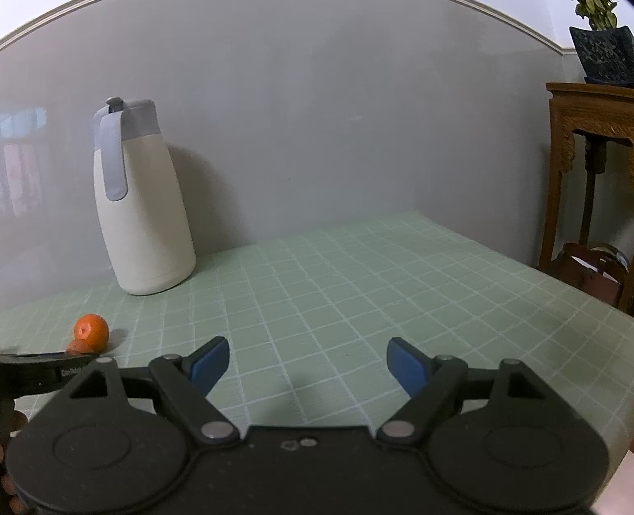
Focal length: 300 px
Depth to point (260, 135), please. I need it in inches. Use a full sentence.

Point (260, 135) has a depth from the camera of 17.9 inches.

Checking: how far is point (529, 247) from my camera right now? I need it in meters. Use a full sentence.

In camera coordinates, point (529, 247) has a depth of 0.778 meters.

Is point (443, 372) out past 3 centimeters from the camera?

yes

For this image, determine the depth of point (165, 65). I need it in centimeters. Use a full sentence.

The distance from the camera to point (165, 65) is 36.7 centimeters.

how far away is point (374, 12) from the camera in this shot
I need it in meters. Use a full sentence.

Measured from the camera, point (374, 12) is 0.432 meters away.

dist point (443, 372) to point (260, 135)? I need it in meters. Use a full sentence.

As the crow flies, point (443, 372) to point (260, 135) is 0.457 meters.

